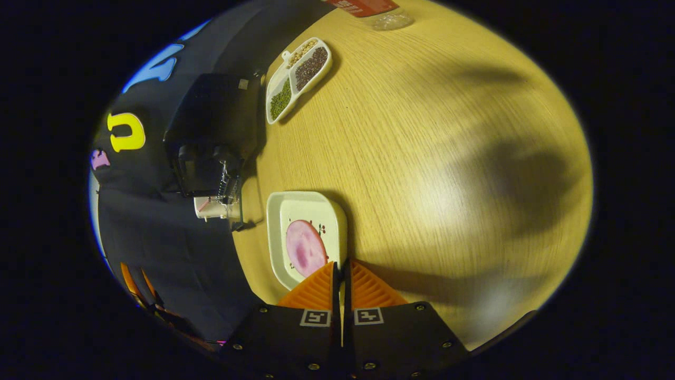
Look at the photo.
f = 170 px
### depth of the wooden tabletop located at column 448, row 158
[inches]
3.2in.

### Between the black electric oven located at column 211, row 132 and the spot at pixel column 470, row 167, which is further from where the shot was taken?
The black electric oven located at column 211, row 132.

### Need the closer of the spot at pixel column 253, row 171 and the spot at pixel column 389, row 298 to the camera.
The spot at pixel column 389, row 298.

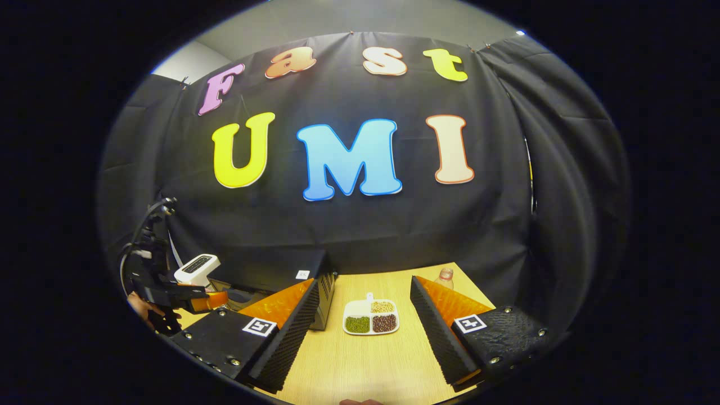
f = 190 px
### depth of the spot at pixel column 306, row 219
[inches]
23.5in.

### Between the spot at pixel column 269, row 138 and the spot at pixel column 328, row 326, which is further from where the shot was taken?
The spot at pixel column 269, row 138.

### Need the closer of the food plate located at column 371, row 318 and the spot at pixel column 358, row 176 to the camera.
The food plate located at column 371, row 318.

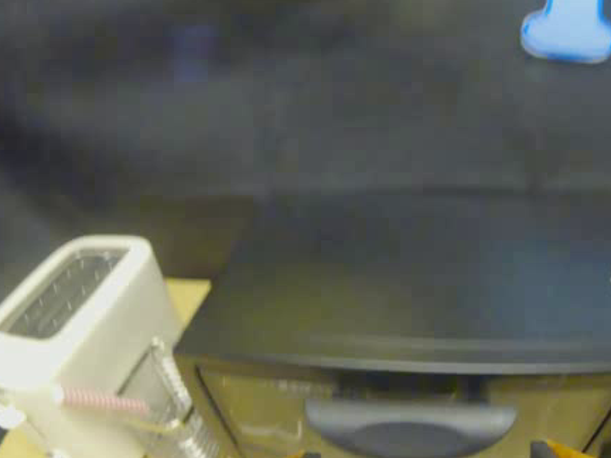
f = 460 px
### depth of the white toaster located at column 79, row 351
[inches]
13.0in.

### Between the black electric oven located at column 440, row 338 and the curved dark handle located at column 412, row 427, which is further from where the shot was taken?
The black electric oven.

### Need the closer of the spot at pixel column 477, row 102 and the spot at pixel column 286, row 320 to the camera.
The spot at pixel column 286, row 320.

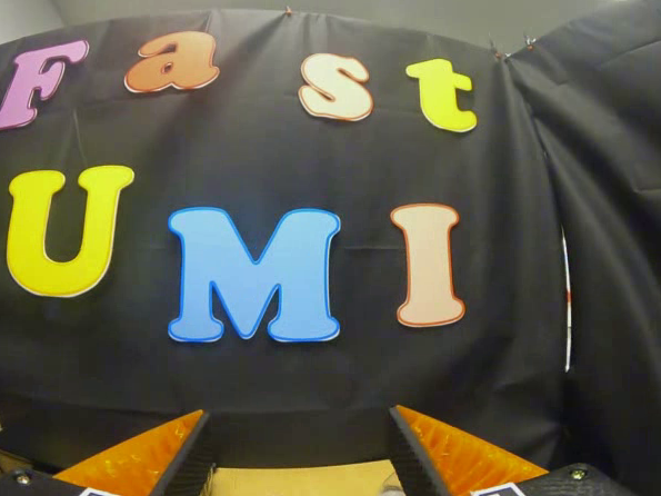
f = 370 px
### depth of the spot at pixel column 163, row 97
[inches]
25.2in.

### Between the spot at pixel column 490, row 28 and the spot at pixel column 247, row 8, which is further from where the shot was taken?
The spot at pixel column 490, row 28.

